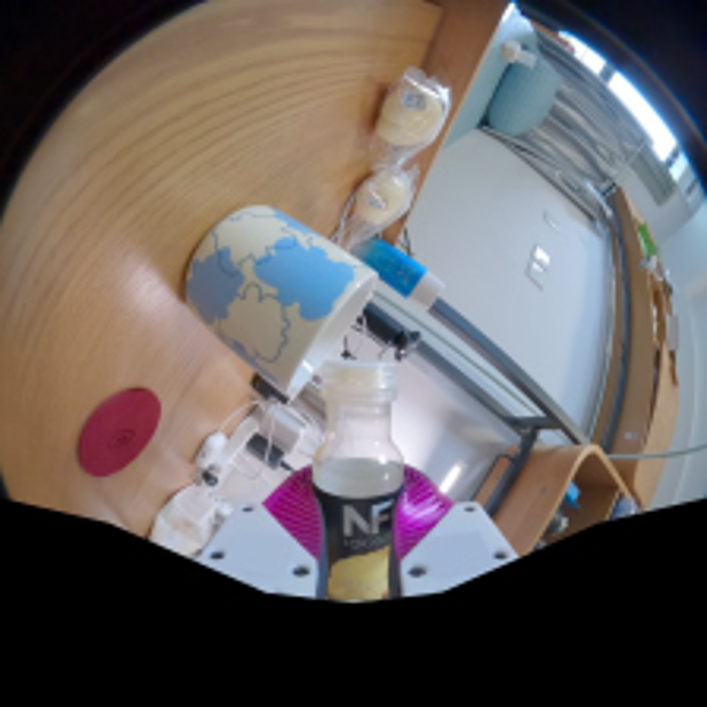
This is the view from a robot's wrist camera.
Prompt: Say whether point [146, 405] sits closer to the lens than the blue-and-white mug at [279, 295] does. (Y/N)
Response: N

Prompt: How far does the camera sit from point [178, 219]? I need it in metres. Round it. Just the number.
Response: 0.09

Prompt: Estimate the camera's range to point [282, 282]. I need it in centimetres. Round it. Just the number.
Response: 11

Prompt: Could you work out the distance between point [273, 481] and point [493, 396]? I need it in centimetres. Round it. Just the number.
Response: 53

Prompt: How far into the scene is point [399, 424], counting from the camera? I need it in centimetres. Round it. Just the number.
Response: 58

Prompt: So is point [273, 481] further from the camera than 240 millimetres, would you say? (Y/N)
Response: Y

